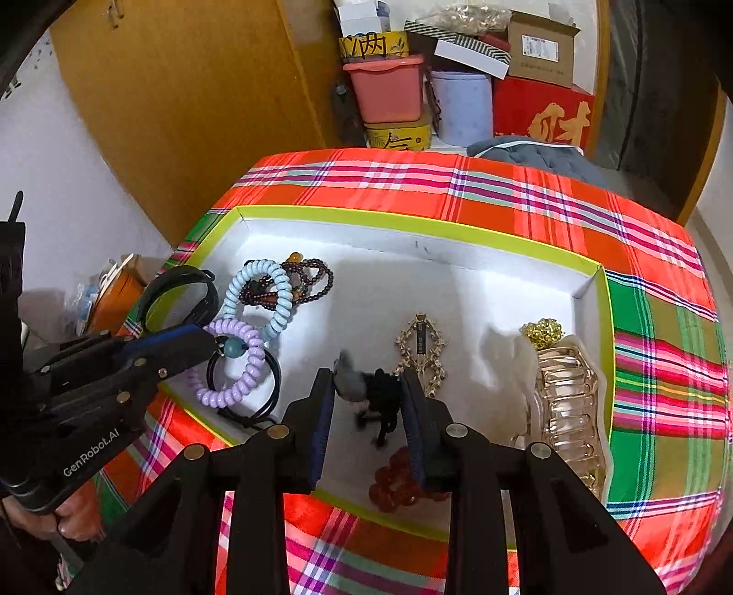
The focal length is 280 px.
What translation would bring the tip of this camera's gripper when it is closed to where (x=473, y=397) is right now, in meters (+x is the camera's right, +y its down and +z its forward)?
(0.054, 0.009, 0.001)

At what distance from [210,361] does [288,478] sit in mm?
124

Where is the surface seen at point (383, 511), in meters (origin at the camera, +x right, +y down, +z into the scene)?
(0.008, 0.082, 0.091)

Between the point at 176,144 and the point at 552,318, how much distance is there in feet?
2.91

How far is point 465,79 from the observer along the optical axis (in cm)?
55.8

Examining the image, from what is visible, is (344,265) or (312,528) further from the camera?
(344,265)

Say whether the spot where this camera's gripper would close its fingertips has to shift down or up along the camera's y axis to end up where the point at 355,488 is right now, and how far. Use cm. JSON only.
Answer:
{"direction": "down", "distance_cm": 5.1}

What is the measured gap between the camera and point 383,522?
3.23 inches

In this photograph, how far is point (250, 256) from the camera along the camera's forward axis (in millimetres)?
217

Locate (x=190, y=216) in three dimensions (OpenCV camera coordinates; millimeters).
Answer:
(-617, -322, 823)

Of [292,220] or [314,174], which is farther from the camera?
[314,174]

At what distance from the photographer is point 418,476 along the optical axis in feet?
0.22

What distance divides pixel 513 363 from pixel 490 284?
0.05m

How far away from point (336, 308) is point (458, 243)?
0.279 ft

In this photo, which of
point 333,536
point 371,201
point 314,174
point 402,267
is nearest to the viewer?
point 333,536

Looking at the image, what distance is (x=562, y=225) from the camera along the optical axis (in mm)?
180

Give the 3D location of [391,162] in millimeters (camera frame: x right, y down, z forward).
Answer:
(27, -146, 257)

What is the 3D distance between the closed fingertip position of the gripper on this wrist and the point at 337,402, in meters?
0.02

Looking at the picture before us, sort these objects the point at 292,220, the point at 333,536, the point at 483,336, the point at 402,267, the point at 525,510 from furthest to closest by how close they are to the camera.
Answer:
the point at 292,220, the point at 402,267, the point at 483,336, the point at 333,536, the point at 525,510

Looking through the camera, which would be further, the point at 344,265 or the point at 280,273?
the point at 344,265

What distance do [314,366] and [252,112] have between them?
634mm

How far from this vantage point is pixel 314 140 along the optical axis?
0.57m

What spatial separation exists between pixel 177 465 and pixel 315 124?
66.0 cm

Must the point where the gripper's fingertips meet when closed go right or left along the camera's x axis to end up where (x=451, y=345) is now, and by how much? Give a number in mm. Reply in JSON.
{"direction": "right", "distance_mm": 46}

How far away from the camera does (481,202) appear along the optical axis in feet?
0.68

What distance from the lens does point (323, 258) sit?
0.20 metres

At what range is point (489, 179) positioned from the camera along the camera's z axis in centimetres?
22.0
